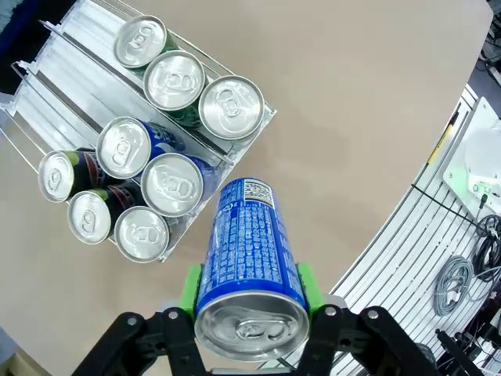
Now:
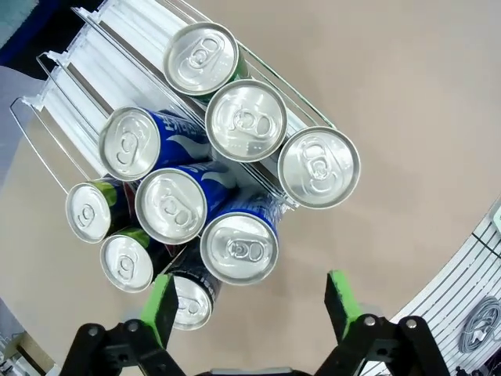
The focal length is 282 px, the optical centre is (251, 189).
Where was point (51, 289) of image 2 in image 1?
[28, 283]
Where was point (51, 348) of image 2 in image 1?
[33, 348]
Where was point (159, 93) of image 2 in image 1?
[113, 86]
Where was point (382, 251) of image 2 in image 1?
[323, 204]
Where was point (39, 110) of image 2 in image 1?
[13, 114]
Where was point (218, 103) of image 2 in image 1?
[152, 71]
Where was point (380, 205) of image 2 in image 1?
[314, 161]
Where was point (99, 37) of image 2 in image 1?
[63, 46]
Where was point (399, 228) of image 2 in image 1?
[336, 181]
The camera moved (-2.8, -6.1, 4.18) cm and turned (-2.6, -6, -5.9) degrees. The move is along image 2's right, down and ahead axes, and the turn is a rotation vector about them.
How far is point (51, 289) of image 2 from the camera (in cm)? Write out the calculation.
Same point in image 1: (28, 283)
Lens distortion: too large to triangulate
Depth by eye ≈ 38.0 cm
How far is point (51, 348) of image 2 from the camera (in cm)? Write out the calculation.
Same point in image 1: (33, 348)
Lens distortion: too large to triangulate
Depth by eye ≈ 40.9 cm
